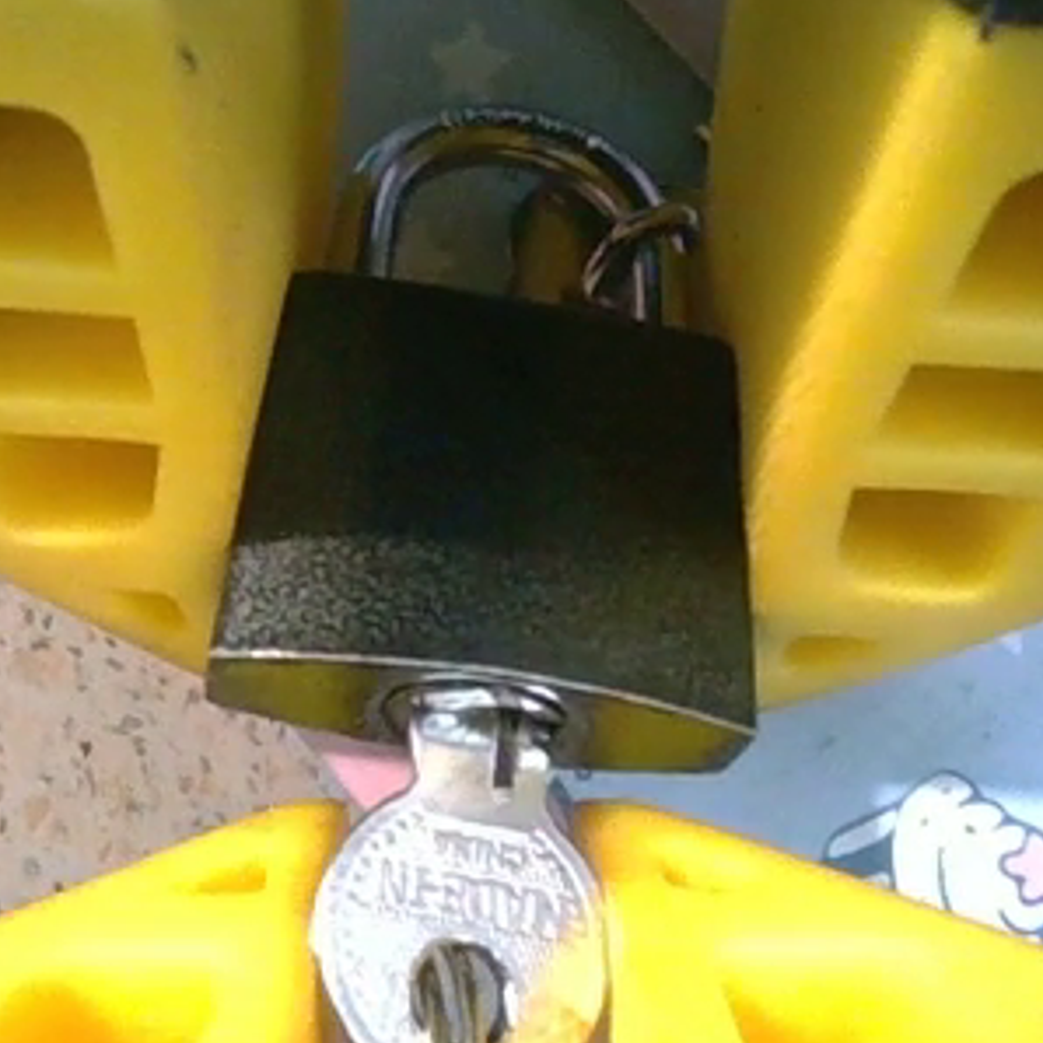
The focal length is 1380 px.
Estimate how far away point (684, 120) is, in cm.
11.0
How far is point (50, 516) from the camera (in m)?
0.076
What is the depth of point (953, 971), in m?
0.067
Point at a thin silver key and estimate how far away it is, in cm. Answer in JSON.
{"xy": [470, 859], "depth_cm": 7.3}
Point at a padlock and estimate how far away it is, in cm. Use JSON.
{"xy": [491, 491], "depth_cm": 7.8}
